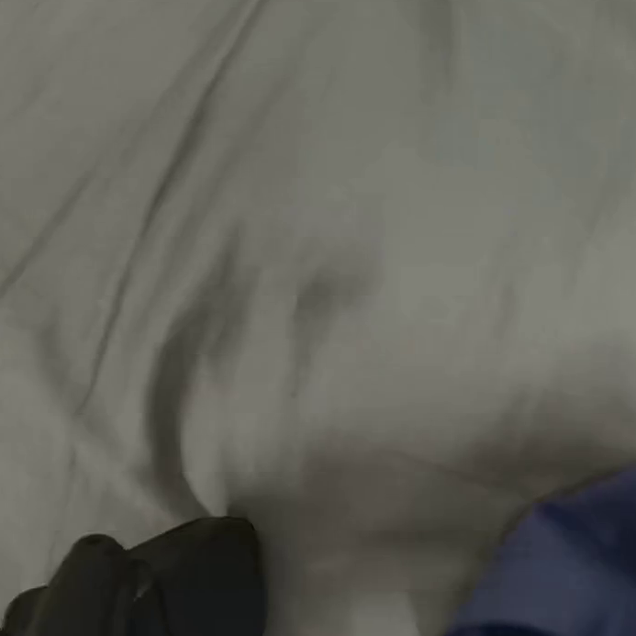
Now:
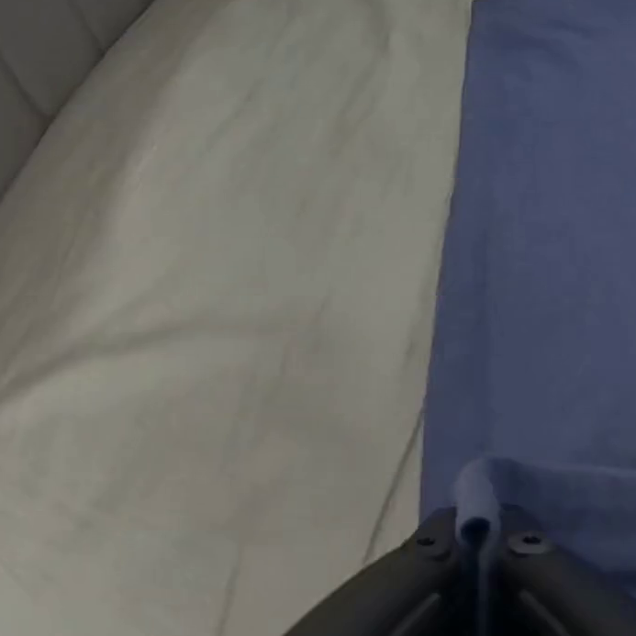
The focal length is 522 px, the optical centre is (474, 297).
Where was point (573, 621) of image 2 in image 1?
on the gripper
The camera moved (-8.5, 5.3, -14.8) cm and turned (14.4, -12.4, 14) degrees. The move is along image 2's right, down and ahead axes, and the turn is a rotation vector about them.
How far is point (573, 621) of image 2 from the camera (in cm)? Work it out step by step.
In image 1: it moves with the camera, so can't triangulate
Depth ≈ 6.7 cm
